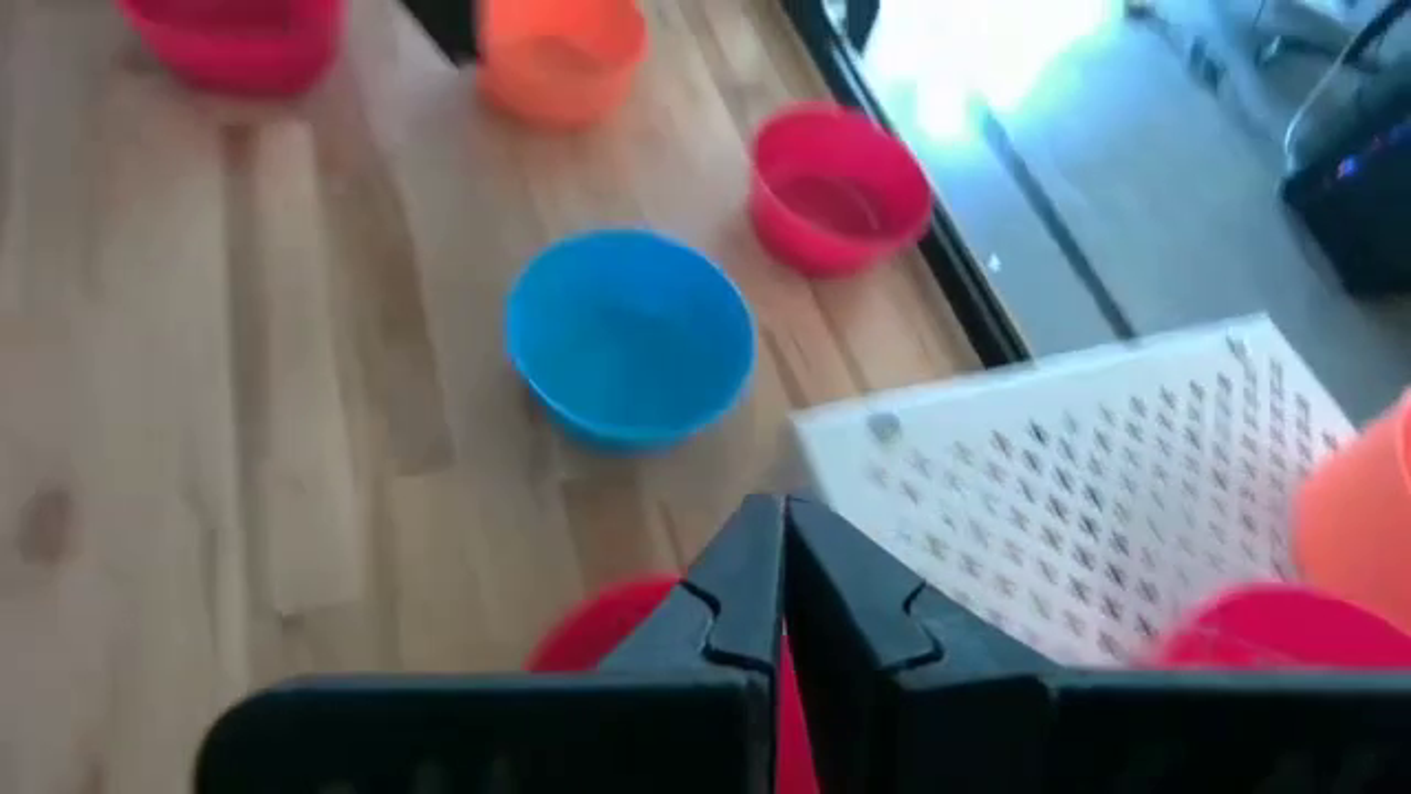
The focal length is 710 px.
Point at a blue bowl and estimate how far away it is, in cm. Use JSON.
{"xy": [629, 312], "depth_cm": 38.7}
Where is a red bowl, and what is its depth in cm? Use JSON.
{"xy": [252, 47], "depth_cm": 37.6}
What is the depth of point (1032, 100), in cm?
229.9
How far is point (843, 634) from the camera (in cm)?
7.1
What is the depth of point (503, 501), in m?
0.328
